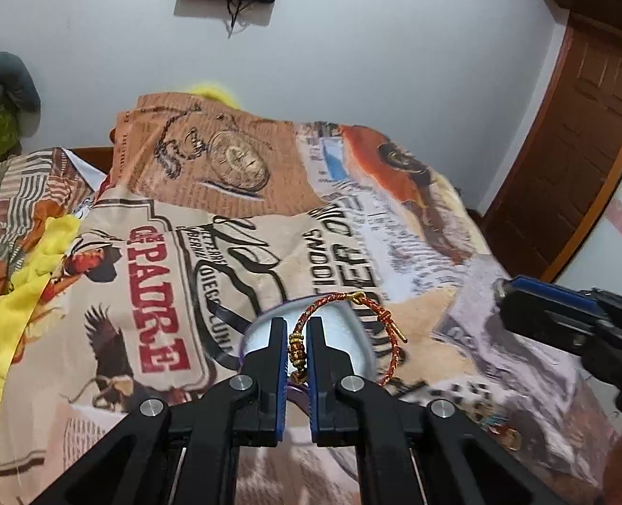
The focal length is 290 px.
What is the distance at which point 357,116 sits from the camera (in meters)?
1.378

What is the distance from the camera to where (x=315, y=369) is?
8.7 centimetres

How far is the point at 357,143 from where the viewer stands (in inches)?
28.13

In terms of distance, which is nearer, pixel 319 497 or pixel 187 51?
pixel 319 497

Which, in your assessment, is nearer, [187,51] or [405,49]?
[187,51]

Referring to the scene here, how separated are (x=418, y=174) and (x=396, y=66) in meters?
0.938

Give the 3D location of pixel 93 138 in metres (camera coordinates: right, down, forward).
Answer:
(-1.047, -0.557, 1.034)

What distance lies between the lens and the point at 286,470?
0.149m

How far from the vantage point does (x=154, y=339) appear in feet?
0.609

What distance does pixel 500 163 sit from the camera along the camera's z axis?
1.820 meters

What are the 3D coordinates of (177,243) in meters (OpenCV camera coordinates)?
(-0.129, -0.009, 0.261)

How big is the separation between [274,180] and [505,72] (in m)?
1.851

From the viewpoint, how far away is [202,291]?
0.762 feet

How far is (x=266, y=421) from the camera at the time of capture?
0.222 feet

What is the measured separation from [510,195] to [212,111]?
6.905ft

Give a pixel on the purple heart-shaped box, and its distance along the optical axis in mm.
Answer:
(356, 341), 220 mm

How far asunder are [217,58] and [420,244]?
118.7cm

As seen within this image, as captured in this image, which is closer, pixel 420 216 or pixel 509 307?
pixel 509 307
